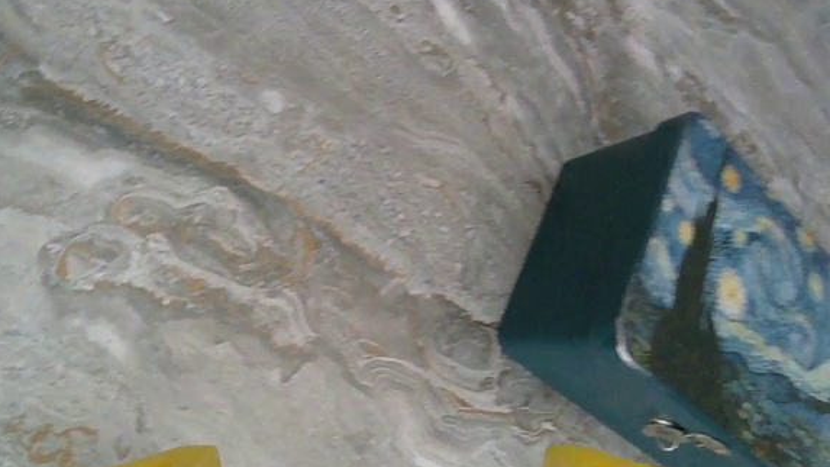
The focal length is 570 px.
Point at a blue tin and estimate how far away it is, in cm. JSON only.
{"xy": [671, 302], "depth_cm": 23.5}
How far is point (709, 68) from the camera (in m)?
0.406
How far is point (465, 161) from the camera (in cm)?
28.8
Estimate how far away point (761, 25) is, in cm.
44.9
